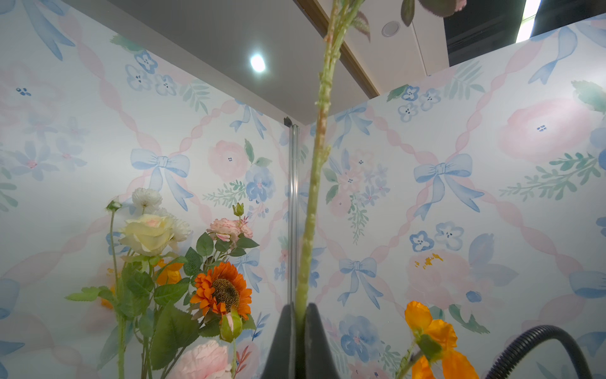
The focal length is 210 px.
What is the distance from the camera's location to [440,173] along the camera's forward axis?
624mm

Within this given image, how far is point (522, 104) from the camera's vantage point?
1.730ft

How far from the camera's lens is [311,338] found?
7.2cm

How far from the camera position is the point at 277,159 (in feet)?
3.06

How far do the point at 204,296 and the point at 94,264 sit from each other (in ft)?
1.14

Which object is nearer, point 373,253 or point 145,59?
point 145,59

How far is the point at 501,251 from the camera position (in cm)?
52.7

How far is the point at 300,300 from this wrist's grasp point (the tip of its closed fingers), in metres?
0.01

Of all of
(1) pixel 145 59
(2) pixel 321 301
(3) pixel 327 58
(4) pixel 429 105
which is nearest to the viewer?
(3) pixel 327 58

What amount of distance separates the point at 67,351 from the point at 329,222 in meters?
0.75

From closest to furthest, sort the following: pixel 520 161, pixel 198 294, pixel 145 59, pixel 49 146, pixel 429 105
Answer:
pixel 198 294 < pixel 49 146 < pixel 520 161 < pixel 145 59 < pixel 429 105

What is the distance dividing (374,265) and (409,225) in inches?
6.88

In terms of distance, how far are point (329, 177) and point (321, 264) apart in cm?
33.2

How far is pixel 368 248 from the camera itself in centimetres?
74.2

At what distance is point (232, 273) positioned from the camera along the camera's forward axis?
0.36 meters

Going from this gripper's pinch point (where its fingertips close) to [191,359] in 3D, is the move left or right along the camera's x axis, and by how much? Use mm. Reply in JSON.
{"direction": "left", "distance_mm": 106}

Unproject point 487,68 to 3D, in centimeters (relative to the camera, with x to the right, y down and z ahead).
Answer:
(51.7, -32.2, 57.7)

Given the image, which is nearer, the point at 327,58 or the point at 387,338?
the point at 327,58

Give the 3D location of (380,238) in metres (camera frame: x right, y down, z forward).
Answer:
(0.279, 0.141, 0.719)

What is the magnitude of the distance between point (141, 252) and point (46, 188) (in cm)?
28.7

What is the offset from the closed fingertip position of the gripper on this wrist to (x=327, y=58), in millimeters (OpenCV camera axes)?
(15, -111, 5)

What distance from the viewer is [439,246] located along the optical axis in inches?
24.00

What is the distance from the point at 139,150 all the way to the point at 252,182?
1.199ft

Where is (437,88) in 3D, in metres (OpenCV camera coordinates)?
(0.428, -0.304, 0.648)

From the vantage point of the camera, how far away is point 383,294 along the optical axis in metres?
0.69

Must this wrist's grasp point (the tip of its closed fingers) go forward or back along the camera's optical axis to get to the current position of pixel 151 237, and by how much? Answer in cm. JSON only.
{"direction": "forward", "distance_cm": 21.9}

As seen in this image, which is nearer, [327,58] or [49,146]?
[327,58]
